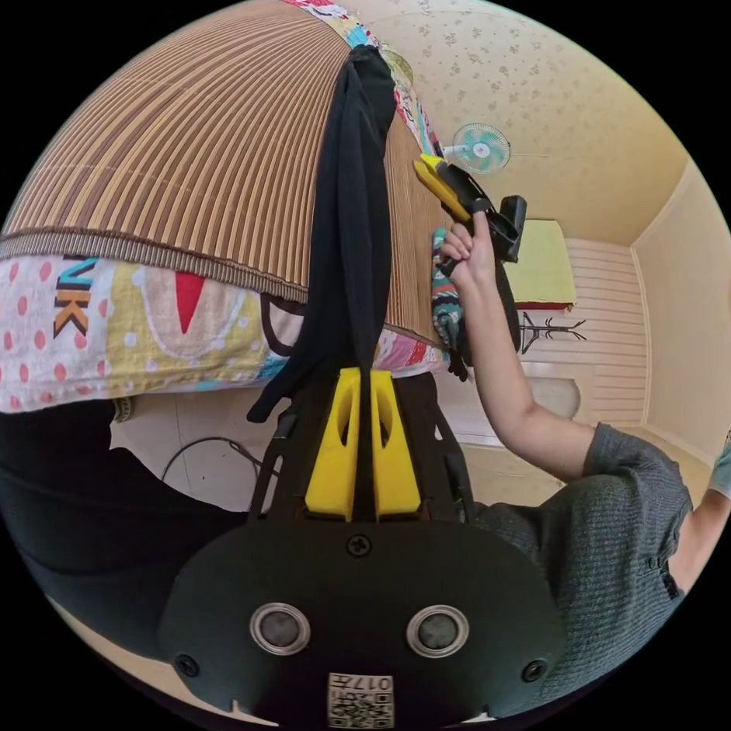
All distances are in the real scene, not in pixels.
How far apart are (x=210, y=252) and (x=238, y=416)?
0.950 meters

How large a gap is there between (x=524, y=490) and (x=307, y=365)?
1.612 m

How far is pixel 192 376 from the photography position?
6.04 inches

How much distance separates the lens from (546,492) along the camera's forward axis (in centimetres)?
97.6

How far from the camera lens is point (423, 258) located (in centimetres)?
62.8

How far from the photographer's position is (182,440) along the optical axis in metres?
0.661

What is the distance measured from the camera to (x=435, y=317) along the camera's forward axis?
72.1 centimetres

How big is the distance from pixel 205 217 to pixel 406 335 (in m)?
0.408

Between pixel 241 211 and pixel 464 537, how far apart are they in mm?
238

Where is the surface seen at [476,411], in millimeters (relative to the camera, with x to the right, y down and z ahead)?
(1563, 633, 2802)

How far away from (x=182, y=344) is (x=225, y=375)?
0.202 ft

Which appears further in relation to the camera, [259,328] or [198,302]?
[259,328]

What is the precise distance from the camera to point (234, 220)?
0.445 feet

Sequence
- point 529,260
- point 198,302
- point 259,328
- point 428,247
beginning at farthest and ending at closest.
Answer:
point 529,260 > point 428,247 > point 259,328 > point 198,302

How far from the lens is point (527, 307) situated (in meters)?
2.226

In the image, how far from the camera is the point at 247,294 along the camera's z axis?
16.3cm

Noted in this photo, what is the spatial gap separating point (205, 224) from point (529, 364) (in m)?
3.169

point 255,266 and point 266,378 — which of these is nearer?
point 255,266

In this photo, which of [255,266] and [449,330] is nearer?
[255,266]

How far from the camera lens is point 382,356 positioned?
0.412 m

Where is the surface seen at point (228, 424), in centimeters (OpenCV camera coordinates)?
(-61.3, 25.4, 84.2)

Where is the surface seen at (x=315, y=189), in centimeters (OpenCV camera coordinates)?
(-6.2, -21.3, 21.4)

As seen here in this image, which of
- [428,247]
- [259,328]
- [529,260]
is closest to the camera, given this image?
[259,328]
